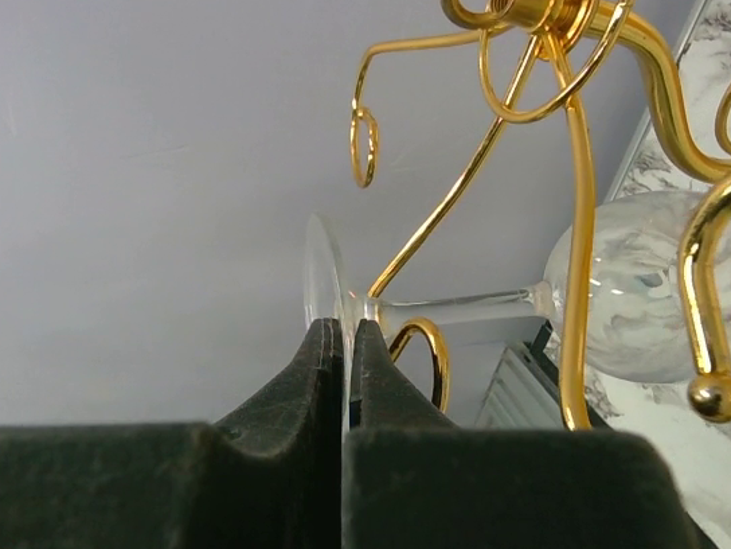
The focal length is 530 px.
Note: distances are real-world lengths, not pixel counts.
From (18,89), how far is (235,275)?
21.3 centimetres

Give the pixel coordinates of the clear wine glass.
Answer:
(461, 303)

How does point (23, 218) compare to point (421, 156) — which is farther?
point (421, 156)

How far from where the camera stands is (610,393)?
0.493 m

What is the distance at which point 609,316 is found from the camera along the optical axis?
0.161m

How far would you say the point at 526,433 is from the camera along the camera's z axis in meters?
0.033

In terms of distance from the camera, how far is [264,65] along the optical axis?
39.6cm

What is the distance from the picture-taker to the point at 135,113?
387 millimetres

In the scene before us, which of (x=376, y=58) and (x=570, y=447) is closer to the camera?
(x=570, y=447)

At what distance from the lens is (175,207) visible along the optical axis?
43.1 cm

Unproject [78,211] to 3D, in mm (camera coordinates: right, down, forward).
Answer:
(-225, -49, 411)

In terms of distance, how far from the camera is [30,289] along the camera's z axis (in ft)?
1.418

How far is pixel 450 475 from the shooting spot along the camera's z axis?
3.1cm

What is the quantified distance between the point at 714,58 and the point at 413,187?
265mm

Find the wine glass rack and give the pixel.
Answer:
(583,206)

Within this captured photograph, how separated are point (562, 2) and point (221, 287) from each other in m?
0.409

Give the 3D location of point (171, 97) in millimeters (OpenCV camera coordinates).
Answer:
(-145, -132, 389)

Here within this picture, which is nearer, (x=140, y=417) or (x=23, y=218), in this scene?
(x=23, y=218)

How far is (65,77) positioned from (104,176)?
75mm
